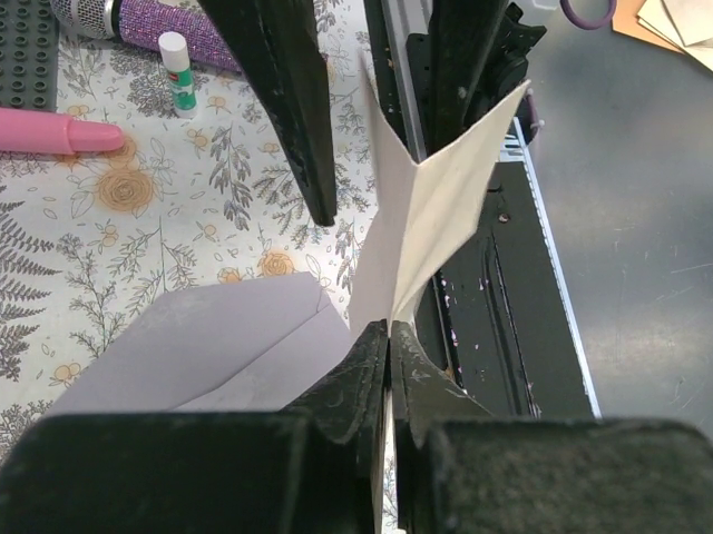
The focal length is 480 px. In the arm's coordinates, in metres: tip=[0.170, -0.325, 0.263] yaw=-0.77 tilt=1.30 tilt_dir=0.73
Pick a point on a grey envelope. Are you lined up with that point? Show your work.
Grey envelope: pixel (231, 345)
Going straight down, the gripper lands at: (317, 422)
Error right in the picture ~ -0.070 m
Error up in the picture ~ 0.056 m
Picture right, in the arm's axes = (cos(yaw), sin(yaw)) = (cos(-0.77), sin(-0.77)) = (0.718, -0.696)
Picture up, in the arm's axes = (-sin(yaw), cos(yaw)) = (0.696, 0.718)
Move = error right * picture right + error up * picture up = -0.070 * (0.718, -0.696) + 0.056 * (0.696, 0.718) = (-0.011, 0.089) m
Goal = tip + move = (0.170, -0.325) + (-0.011, 0.089) = (0.159, -0.236) m
Distance to move = sqrt((-0.011)**2 + 0.089**2) = 0.090 m
Lined up (within 0.02 m)? 0.090 >= 0.02, so no
